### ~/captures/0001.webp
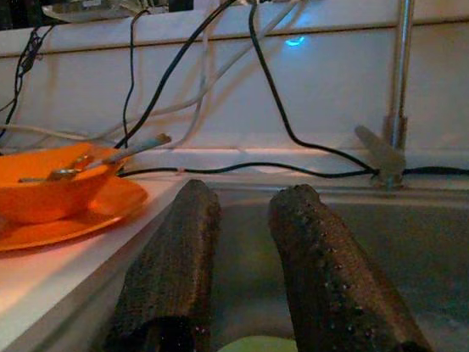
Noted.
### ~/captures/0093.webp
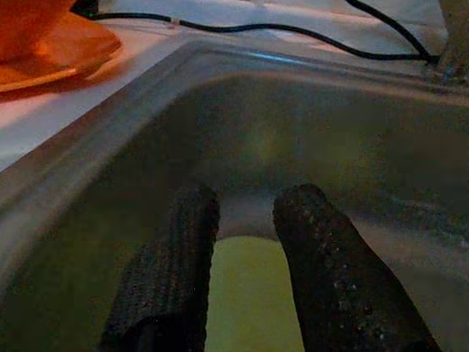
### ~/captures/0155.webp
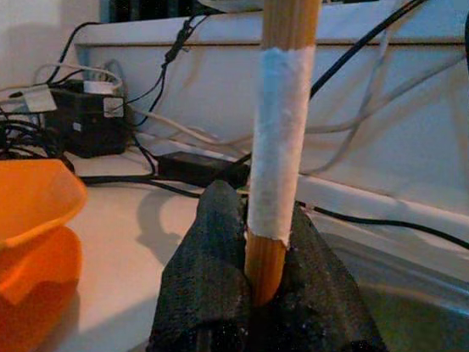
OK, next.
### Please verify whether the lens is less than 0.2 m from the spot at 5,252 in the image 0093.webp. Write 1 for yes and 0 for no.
1

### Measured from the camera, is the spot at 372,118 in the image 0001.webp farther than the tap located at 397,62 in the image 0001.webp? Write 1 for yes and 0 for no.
1

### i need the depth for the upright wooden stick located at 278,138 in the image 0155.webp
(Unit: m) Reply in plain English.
Close to 0.056 m.

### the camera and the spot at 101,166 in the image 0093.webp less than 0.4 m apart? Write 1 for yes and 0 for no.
1

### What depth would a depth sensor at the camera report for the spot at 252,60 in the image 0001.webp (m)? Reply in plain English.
Its depth is about 0.464 m.

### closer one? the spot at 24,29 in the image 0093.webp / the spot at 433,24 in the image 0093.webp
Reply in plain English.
Should be the spot at 24,29 in the image 0093.webp.

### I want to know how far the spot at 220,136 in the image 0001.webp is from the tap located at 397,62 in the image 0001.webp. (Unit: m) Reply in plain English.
Close to 0.255 m.

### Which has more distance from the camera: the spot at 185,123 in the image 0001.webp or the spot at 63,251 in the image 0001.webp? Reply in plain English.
The spot at 185,123 in the image 0001.webp, I'd say.

